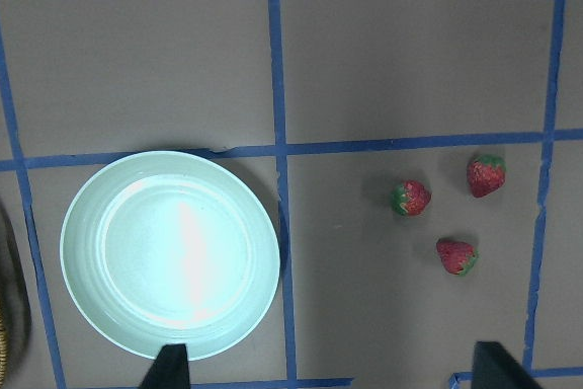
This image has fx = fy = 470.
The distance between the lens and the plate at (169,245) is 44.0cm.
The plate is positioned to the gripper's left.
